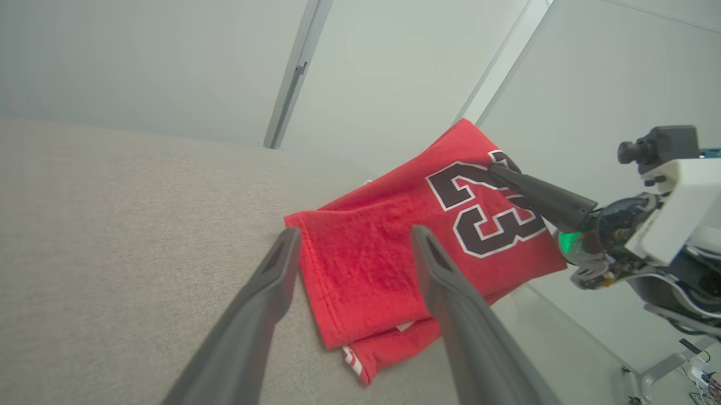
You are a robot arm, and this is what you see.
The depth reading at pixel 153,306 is 171 mm.
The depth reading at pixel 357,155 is 1096 mm.
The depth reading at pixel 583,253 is 199 mm.
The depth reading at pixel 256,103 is 732 mm.
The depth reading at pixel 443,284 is 75 mm.
